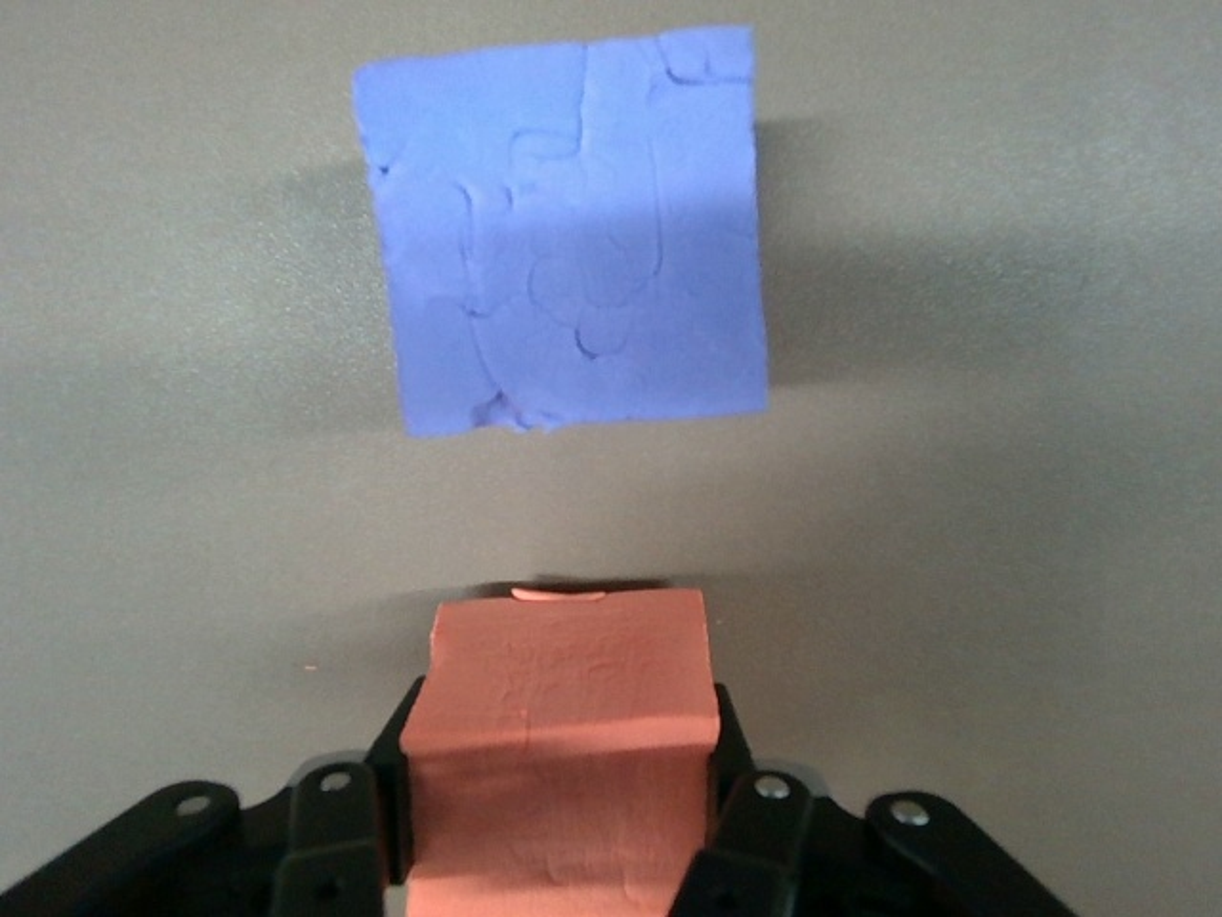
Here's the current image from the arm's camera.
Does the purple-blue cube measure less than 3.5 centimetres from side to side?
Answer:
No
